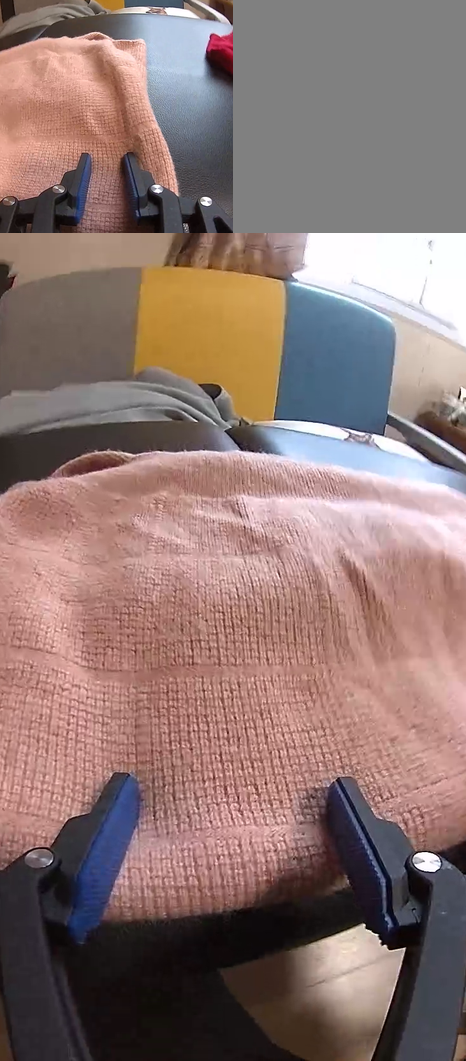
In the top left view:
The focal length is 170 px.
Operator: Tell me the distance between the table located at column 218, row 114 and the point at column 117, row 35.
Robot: ~25.6 centimeters
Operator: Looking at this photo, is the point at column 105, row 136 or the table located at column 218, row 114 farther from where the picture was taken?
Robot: Farther: the table located at column 218, row 114
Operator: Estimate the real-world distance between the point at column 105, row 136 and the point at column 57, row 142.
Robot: The distance is about 3.9 centimeters.
